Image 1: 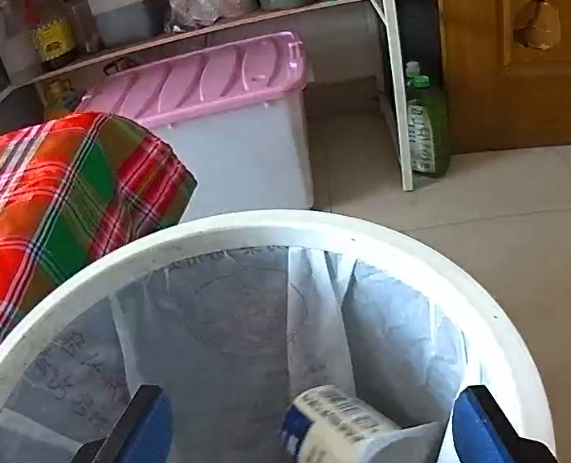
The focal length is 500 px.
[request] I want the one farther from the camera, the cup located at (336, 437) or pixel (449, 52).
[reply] Pixel (449, 52).
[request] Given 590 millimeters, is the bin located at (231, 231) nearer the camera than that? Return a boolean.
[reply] True
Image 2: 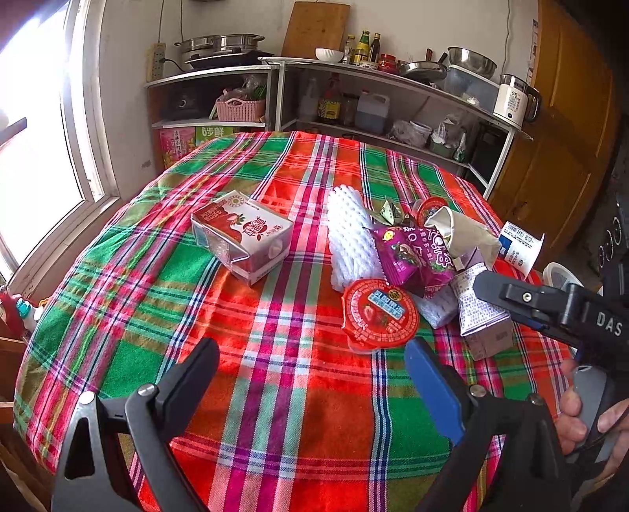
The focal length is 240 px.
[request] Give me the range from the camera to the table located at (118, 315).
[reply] 141 millimeters.
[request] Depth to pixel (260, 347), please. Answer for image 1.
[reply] 268 millimeters.
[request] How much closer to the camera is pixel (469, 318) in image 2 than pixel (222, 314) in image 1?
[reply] 134 millimeters.
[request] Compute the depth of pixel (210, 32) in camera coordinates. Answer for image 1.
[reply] 1179 millimeters.
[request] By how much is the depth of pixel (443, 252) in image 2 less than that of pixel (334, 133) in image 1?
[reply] 1162 millimeters.
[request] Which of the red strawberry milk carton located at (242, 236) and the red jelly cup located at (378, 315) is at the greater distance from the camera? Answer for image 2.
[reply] The red strawberry milk carton.
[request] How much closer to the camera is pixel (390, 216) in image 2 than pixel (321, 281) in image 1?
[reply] 50 millimeters.
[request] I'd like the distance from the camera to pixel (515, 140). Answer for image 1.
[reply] 1101 millimeters.
